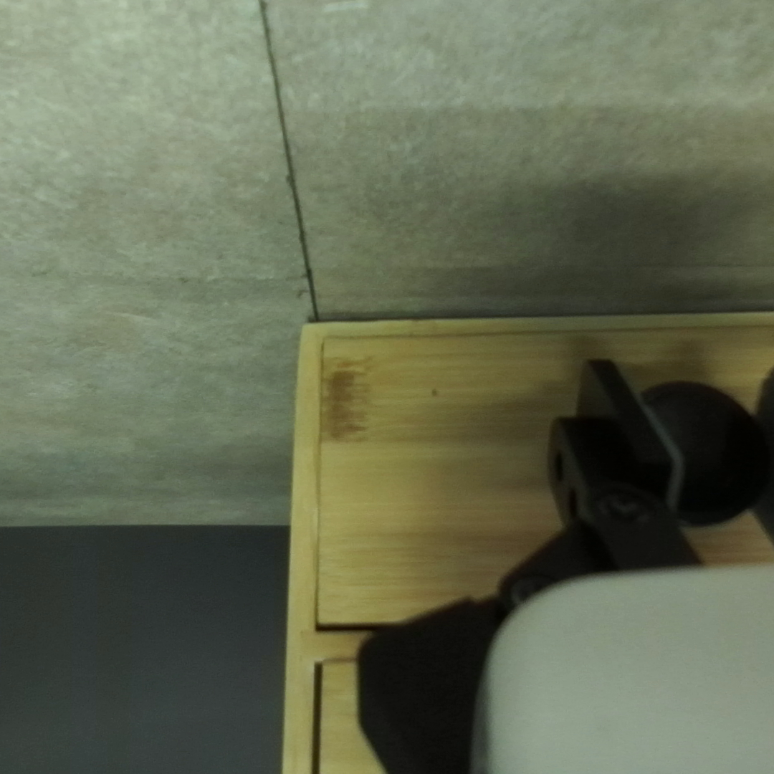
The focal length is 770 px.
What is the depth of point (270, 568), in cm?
47.9
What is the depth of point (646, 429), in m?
0.13
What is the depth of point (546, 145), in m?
0.14
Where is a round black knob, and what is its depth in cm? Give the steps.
Pixel: (704, 452)
Endpoints: (693, 383), (731, 518)
Apparent size = √((731 - 693)² + (518 - 383)²) = 140 px
Real size ≈ 2.8 cm
Depth = focal length · real size / apparent size = 770 · 2.8 / 140 = 15.4 cm
